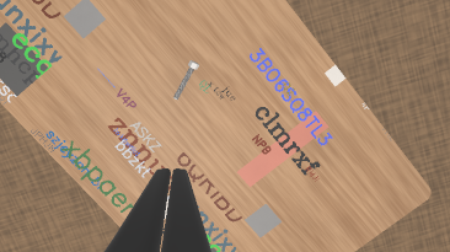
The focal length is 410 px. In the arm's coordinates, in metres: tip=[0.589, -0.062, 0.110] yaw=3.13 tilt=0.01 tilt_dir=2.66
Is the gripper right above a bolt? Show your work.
Bolt: at (185, 79)
Going straight down, the gripper lands at: (182, 84)
Error right in the picture ≈ 0.004 m
Error up in the picture ≈ 0.005 m
Picture right, in the arm's axes = (cos(yaw), sin(yaw)) = (cos(3.13), sin(3.13)) = (-1.000, 0.012)
Picture up, in the arm's axes = (-sin(yaw), cos(yaw)) = (-0.012, -1.000)
Move = error right * picture right + error up * picture up = 0.004 * (-1.000, 0.012) + 0.005 * (-0.012, -1.000) = (-0.004, -0.005) m
Goal = tip + move = (0.589, -0.062) + (-0.004, -0.005) = (0.585, -0.067) m
Length of the move = sqrt((-0.004)^2 + (-0.005)^2) = 0.006 m
Lined up (within 0.02 m)? 0.006 < 0.02, so yes
